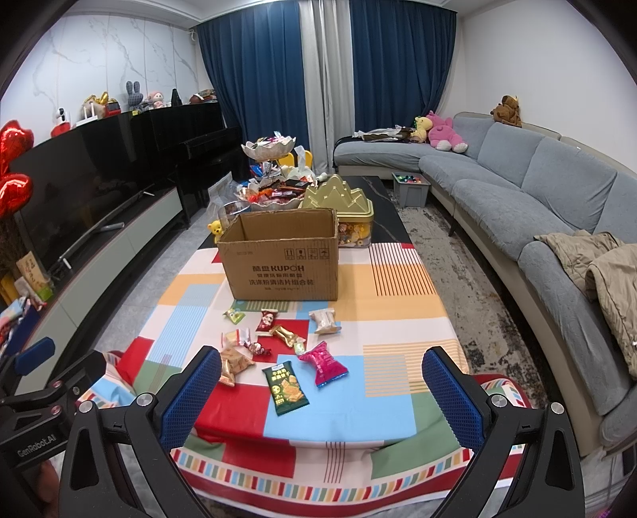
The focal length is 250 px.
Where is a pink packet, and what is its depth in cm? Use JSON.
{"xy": [322, 363], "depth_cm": 36.8}
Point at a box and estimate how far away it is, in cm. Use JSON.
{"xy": [285, 264], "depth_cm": 46.0}
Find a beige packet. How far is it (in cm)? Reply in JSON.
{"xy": [325, 320], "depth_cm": 44.1}
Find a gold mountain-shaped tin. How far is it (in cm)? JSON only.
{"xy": [346, 207], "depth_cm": 61.6}
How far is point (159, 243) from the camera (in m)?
1.645
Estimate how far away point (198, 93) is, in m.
1.985
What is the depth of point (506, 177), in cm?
134.2
